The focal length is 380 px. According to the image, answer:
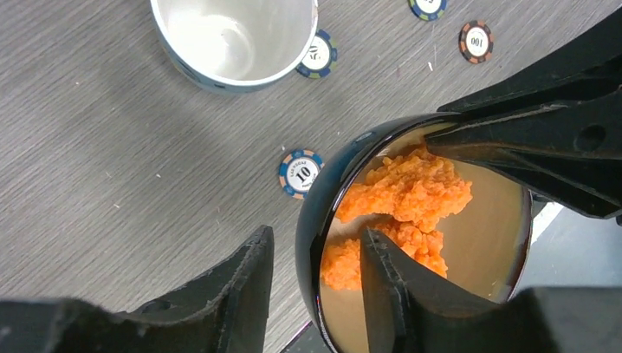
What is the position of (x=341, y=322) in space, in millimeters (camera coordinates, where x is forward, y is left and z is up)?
(168, -14, -66)

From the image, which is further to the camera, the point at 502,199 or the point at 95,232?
the point at 95,232

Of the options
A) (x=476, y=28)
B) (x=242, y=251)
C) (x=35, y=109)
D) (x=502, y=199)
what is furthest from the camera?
(x=476, y=28)

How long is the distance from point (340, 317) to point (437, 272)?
5.4 cm

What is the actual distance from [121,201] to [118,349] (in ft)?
0.843

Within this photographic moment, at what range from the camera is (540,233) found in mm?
399

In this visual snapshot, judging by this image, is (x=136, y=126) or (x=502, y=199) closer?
(x=502, y=199)

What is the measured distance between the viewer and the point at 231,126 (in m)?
0.290

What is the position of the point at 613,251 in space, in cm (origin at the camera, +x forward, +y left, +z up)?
(44.1, -37.8, -9.4)

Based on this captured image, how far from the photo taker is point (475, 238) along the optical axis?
0.634 feet

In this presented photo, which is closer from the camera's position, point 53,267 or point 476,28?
point 53,267

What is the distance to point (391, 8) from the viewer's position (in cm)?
32.7

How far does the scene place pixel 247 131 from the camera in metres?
0.294

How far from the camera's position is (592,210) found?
14.4cm

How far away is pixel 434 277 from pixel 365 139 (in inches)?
2.79

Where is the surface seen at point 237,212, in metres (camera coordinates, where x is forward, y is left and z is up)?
(0.295, 0.057, -0.028)

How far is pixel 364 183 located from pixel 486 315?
5.68 inches

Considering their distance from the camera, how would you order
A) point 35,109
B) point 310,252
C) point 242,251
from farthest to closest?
point 35,109 > point 310,252 > point 242,251

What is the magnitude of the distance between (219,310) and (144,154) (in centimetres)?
23.0

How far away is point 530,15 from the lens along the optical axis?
1.239ft

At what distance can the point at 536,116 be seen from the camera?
4.89 inches

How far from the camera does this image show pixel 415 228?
0.605 ft

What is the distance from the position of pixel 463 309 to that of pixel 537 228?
1.314 feet
